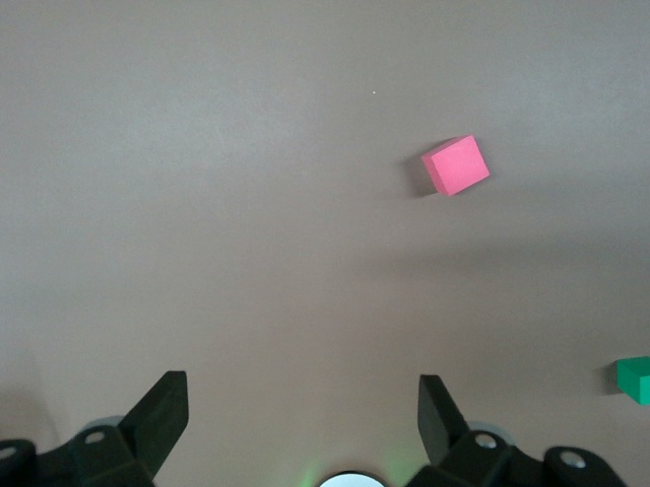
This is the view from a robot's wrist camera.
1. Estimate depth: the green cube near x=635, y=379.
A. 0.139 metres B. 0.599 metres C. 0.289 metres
B
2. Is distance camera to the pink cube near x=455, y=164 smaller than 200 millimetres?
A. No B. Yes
A
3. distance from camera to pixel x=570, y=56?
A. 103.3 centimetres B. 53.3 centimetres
B
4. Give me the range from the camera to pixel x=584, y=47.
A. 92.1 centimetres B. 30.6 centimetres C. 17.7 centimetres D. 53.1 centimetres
D
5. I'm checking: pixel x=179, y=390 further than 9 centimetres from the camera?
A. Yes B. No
A
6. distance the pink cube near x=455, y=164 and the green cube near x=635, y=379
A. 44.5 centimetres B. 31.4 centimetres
A
